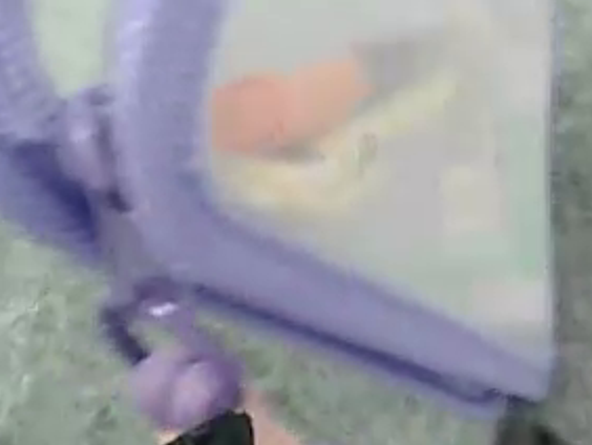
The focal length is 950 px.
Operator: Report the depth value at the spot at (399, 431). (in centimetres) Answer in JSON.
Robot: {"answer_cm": 25.4}
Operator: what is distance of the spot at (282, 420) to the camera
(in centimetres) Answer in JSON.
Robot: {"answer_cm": 25.7}
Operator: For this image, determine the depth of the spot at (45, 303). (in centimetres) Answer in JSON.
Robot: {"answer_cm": 28.0}
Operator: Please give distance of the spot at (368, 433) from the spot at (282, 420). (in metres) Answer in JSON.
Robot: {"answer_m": 0.024}
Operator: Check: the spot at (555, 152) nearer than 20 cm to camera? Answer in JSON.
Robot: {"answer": false}
